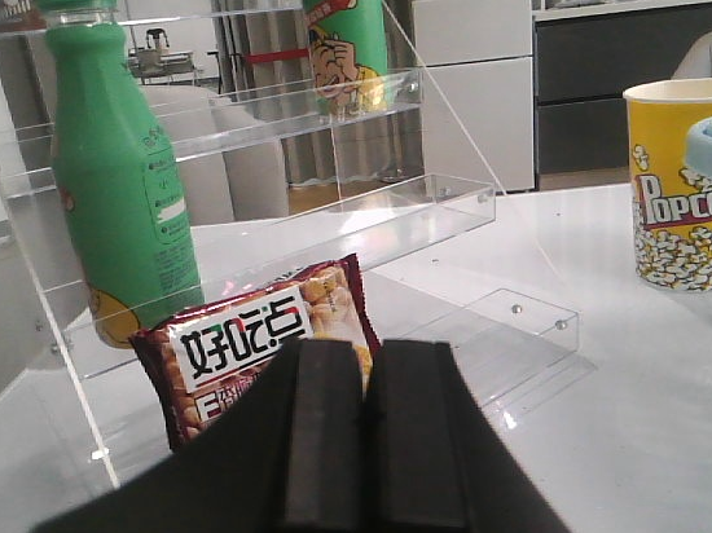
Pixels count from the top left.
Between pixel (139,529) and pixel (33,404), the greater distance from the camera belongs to pixel (33,404).
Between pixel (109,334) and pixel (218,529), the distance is 13.0 inches.
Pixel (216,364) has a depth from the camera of 13.8 inches.
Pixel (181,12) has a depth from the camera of 19.8 inches.
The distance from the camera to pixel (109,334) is 14.6 inches.
